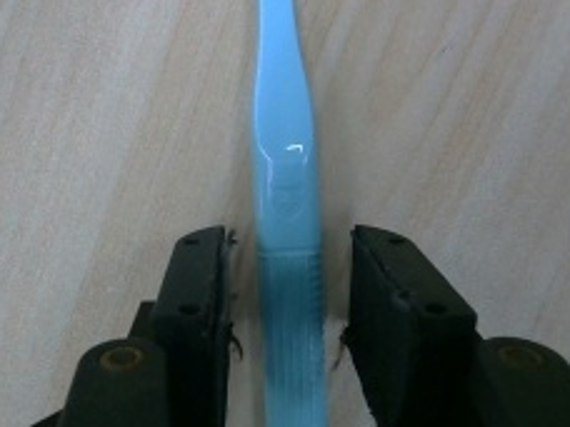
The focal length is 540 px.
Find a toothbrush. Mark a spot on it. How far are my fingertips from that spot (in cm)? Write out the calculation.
Where the fingertips would meet: pixel (293, 268), depth: about 11.4 cm
Toothbrush: pixel (286, 153), depth: about 10.6 cm
Ahead = object depth - fingertip depth = 10.6 - 11.4 = -0.8 cm
Right of the fingertips: about -0.2 cm
Down from the fingertips: about -2.3 cm
Distance = sqrt(ahead^2 + right^2 + down^2) = sqrt((-0.8)^2 + (-0.2)^2 + (-2.3)^2) = 2.4 cm
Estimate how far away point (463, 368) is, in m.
0.071
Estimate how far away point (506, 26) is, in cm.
10.7
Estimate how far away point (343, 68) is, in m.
0.107
